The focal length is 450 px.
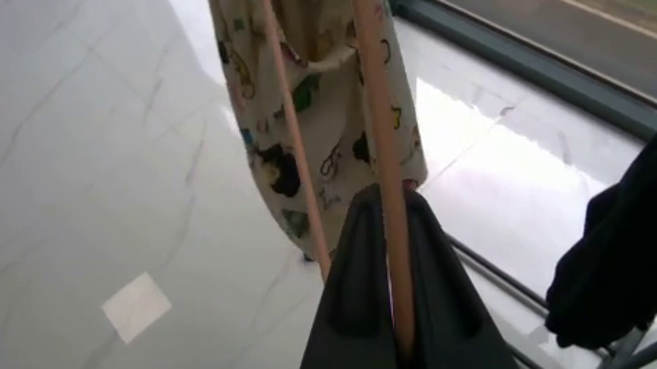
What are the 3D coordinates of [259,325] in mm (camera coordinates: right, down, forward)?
(-171, 352, 1106)

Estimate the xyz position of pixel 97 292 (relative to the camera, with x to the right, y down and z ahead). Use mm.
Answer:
(-620, 291, 1210)

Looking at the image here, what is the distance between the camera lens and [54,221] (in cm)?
136.1

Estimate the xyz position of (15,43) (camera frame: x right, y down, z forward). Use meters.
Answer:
(-1.284, -0.578, 1.916)

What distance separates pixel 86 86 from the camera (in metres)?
1.706

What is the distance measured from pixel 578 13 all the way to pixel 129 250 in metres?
1.413

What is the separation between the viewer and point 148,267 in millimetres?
1236

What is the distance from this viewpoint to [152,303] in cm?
117.5

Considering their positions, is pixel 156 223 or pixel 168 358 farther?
pixel 156 223

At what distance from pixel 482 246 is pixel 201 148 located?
0.907m

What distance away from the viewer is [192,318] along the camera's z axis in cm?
113.7

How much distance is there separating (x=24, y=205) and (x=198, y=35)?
0.876 metres

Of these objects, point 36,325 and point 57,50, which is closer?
point 36,325

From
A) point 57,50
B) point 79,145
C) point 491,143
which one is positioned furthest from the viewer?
point 57,50

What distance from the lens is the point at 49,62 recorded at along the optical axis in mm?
1814

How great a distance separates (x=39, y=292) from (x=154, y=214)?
1.182ft

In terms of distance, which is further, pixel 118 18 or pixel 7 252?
pixel 118 18

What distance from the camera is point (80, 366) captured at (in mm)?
1099

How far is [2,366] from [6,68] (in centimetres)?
123.4

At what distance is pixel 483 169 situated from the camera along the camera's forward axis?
4.102 feet

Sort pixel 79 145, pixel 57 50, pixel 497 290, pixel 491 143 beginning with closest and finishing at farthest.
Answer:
1. pixel 497 290
2. pixel 491 143
3. pixel 79 145
4. pixel 57 50

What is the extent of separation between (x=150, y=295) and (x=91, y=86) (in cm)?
92.2

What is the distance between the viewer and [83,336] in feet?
3.757
